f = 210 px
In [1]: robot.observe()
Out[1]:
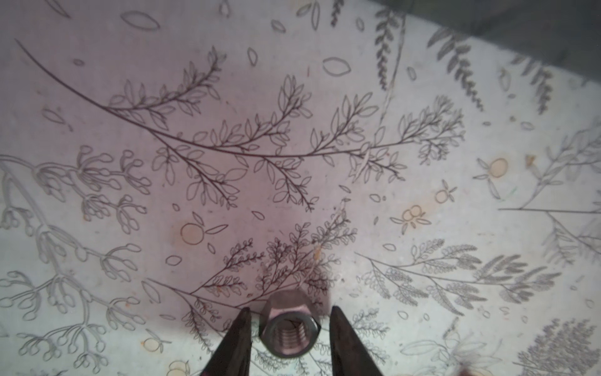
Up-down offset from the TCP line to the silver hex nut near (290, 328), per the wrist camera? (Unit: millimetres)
6 mm down
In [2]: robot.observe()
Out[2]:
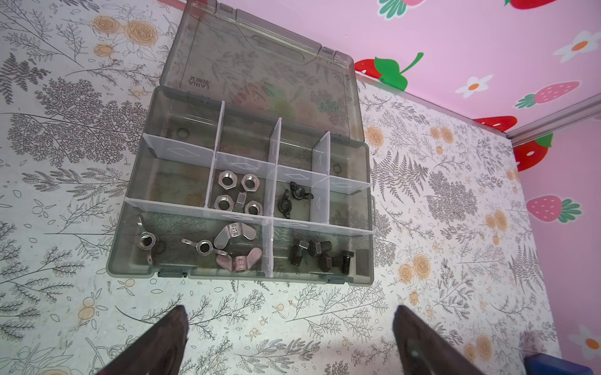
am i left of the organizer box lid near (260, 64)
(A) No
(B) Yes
(A) No
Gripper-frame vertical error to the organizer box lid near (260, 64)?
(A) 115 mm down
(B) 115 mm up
(B) 115 mm up
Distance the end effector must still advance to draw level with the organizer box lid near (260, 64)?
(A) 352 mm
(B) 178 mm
(A) 352 mm
